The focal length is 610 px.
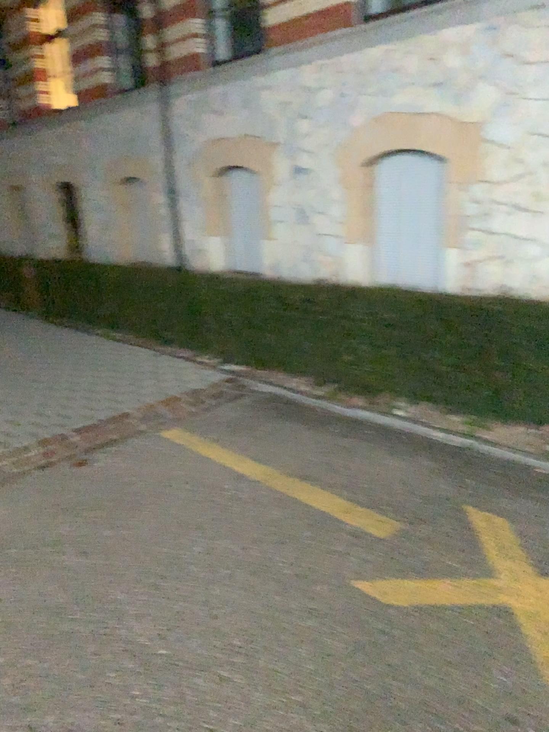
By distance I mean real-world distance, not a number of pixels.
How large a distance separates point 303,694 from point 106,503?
1702 millimetres

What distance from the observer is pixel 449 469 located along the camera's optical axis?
3240 millimetres

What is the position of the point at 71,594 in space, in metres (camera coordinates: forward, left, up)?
(2.46, 0.82, -0.96)

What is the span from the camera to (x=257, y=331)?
14.9ft

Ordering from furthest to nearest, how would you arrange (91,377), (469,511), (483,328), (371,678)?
1. (91,377)
2. (483,328)
3. (469,511)
4. (371,678)

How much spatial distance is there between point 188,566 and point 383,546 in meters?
0.83

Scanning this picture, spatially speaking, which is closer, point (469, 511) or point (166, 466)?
point (469, 511)

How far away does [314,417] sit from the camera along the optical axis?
408cm

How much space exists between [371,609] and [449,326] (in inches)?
71.4

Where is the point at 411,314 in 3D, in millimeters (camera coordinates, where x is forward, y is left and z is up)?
(3629, -829, 260)

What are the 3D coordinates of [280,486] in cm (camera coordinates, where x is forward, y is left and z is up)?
(322, -4, -68)

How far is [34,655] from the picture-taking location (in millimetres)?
2129

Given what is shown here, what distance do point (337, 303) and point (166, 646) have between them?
7.92 ft

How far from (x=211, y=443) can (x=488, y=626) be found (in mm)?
2108

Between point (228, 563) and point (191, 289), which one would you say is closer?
point (228, 563)

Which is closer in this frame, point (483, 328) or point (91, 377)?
point (483, 328)

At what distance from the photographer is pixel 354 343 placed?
13.1ft

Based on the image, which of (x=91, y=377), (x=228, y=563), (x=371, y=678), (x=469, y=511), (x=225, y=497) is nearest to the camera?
(x=371, y=678)

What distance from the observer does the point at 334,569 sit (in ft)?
8.05

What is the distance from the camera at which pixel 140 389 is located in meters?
4.76

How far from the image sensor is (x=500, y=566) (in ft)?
7.86

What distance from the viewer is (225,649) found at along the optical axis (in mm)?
2076

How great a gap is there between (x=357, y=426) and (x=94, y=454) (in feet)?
5.51
